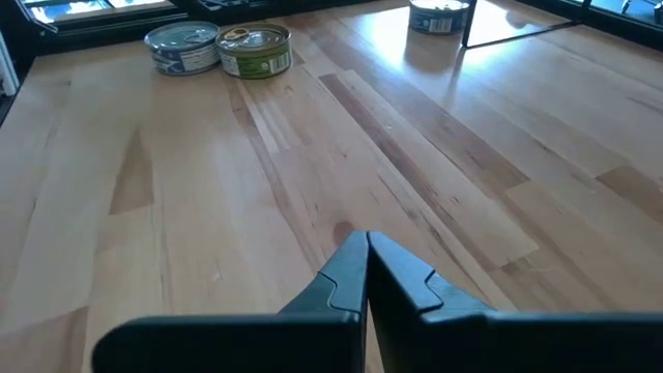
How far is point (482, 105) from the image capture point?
0.334 m

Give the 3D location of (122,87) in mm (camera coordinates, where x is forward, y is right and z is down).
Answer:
(377, -243, -113)

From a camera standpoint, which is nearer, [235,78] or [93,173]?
[93,173]

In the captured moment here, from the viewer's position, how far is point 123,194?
9.99 inches

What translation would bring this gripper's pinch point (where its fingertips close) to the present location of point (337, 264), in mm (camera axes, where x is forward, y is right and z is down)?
(-31, -11, 0)

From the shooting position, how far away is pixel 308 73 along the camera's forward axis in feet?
1.285

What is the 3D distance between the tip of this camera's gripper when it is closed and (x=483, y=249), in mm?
134

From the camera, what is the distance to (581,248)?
21.1cm

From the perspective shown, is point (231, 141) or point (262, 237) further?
point (231, 141)

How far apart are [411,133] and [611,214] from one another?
158 mm

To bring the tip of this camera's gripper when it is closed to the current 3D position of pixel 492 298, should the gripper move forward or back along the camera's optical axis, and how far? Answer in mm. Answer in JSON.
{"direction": "forward", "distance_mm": 80}

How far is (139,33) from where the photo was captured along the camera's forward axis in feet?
1.555

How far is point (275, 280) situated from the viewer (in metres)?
0.200

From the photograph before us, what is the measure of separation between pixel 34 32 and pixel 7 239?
0.352 metres

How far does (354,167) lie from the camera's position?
0.271 meters

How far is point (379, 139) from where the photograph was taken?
298mm

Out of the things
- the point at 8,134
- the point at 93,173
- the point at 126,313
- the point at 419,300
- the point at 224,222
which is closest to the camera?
the point at 419,300

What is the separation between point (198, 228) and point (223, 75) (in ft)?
0.763

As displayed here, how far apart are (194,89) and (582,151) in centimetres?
38.3

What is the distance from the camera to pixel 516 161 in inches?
10.77

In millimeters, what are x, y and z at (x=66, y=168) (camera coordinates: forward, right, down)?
(277, -226, -16)

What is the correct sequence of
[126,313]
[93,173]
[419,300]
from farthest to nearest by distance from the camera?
1. [93,173]
2. [126,313]
3. [419,300]

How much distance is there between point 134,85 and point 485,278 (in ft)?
1.323

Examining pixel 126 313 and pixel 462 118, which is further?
pixel 462 118

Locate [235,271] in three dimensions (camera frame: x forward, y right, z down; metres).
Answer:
(0.204, -0.062, 0.051)

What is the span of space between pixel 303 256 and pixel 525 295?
0.431ft

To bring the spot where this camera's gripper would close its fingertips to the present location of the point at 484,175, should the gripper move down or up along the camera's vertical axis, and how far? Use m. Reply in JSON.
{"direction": "up", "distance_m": 0.028}
